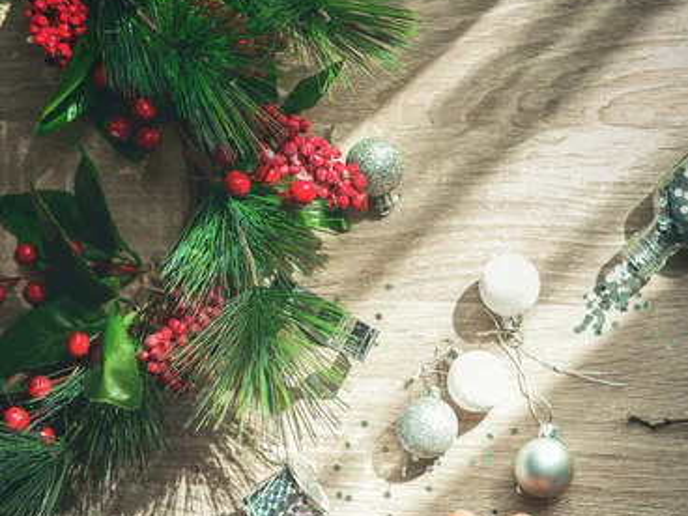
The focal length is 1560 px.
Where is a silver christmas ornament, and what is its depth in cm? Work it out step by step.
Position in the image: (378, 169)
Edges: (369, 139), (387, 214)
Apparent size = √((387 − 369)² + (214 − 139)²) = 77 px
True size ≈ 4.1 cm
Distance = focal length × true size ÷ apparent size = 1560 × 4.1 ÷ 77 = 83.1 cm
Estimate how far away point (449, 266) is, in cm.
86.8
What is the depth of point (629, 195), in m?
0.865
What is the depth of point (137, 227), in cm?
86.6
